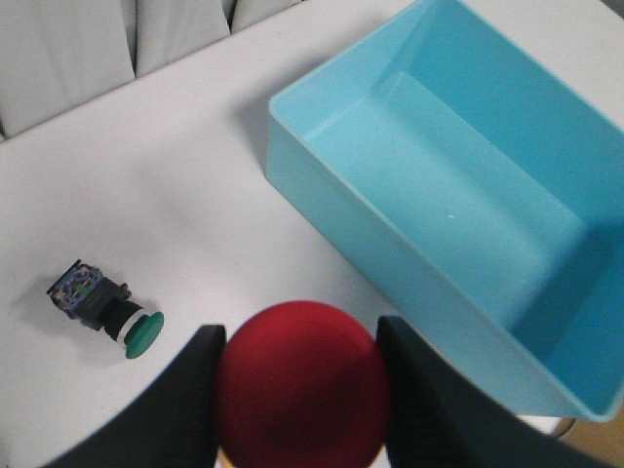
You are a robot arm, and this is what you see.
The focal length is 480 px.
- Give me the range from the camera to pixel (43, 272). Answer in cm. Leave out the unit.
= 36.4
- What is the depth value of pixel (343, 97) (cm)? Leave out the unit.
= 45.4
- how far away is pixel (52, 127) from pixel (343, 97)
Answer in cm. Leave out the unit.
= 25.8
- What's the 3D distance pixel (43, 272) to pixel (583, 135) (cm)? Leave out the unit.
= 48.1
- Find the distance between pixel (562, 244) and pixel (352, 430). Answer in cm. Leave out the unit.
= 46.8
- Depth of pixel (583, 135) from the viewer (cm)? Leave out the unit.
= 45.4
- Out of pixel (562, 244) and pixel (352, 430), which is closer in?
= pixel (352, 430)
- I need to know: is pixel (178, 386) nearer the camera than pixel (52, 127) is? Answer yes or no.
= Yes
